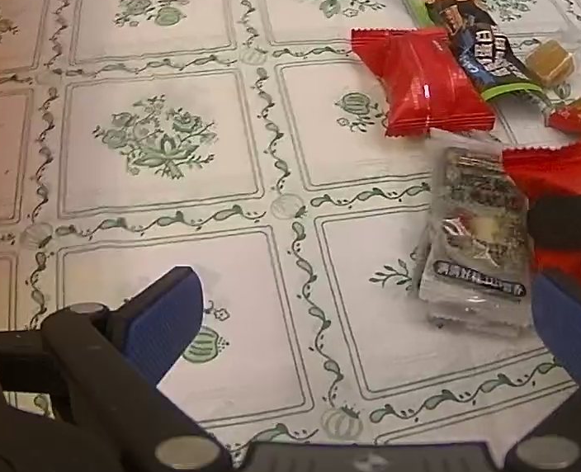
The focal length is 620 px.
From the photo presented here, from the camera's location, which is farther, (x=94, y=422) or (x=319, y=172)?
(x=319, y=172)

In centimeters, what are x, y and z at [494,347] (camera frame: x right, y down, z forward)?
(7.4, 4.3, 21.7)

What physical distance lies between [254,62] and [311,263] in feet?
0.366

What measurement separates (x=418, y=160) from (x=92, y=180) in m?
0.139

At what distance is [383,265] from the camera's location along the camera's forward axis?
0.769 feet

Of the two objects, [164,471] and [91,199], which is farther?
[91,199]

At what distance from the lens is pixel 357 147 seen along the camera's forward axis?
26.5 cm

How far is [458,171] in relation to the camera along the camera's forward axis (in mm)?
236

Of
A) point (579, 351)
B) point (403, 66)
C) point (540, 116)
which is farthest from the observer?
point (540, 116)

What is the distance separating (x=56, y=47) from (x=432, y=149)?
19.2cm

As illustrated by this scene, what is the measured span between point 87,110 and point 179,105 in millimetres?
43

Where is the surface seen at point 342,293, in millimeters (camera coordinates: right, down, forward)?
(19, 21, 227)

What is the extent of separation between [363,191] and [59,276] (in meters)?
0.126

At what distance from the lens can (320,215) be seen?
0.244m

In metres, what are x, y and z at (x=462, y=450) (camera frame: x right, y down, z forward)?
(0.018, 0.025, 0.064)

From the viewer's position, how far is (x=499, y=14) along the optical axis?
1.081ft

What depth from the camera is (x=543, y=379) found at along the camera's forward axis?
21.0 centimetres

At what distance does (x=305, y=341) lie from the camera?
216 mm

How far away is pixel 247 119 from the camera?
269 mm

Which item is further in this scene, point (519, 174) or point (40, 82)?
point (40, 82)

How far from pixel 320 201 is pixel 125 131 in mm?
90

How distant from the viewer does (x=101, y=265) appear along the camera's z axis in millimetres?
226

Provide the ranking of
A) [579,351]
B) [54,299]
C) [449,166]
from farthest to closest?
1. [449,166]
2. [54,299]
3. [579,351]
